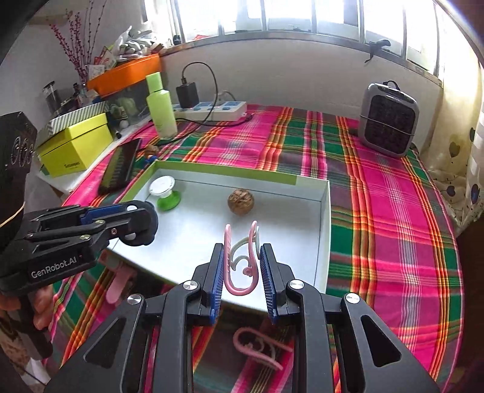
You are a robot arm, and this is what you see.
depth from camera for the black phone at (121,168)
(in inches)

12.0 inches

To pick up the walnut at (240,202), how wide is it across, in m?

0.030 metres

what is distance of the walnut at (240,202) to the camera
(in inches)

7.9 inches

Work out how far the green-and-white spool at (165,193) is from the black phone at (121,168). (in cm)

17.2 centimetres

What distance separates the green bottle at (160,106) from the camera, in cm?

31.8 centimetres

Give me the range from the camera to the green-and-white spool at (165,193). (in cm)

21.8 centimetres

